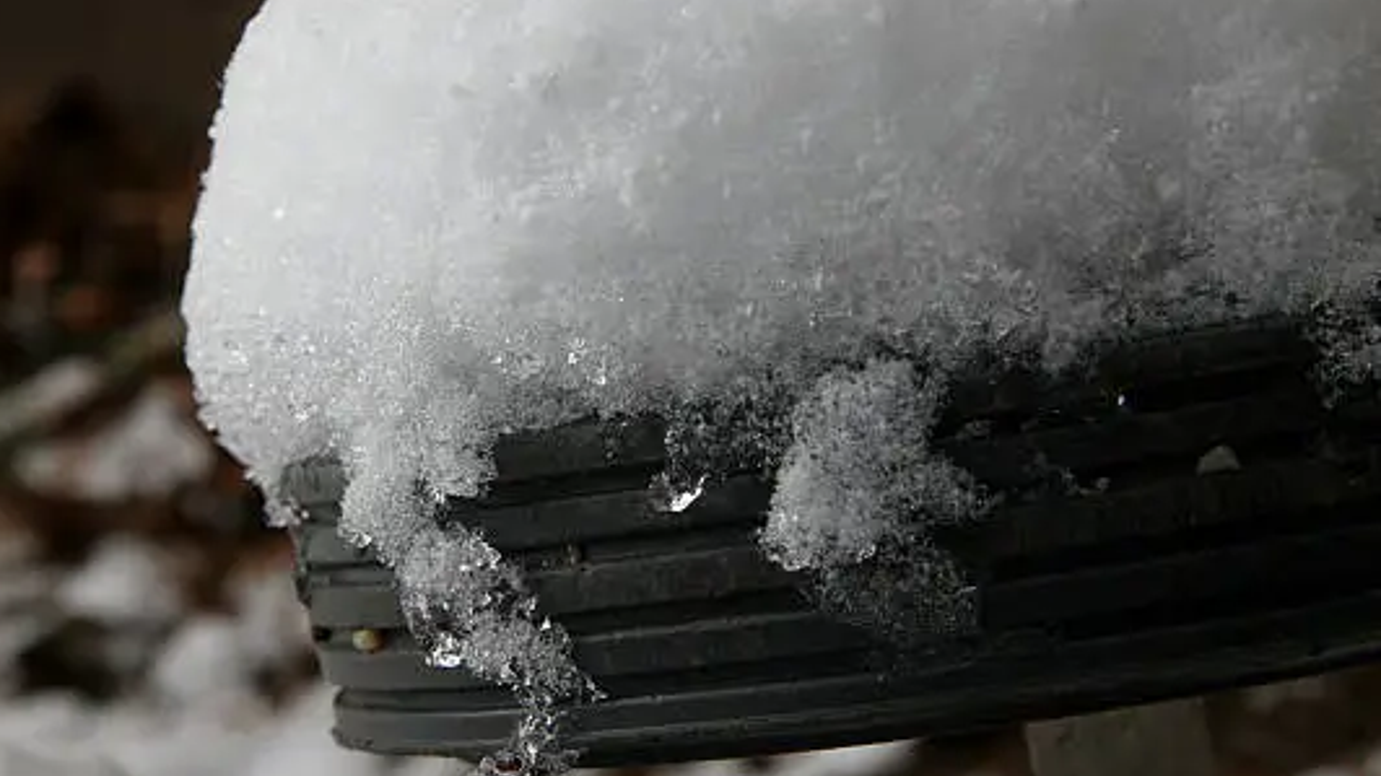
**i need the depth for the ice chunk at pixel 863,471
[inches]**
about 15.1 in

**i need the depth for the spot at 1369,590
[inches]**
about 15.3 in

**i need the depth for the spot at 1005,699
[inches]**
about 15.1 in

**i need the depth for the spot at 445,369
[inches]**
about 15.5 in

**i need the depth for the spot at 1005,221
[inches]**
about 15.1 in

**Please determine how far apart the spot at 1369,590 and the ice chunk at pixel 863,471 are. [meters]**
about 0.066 m

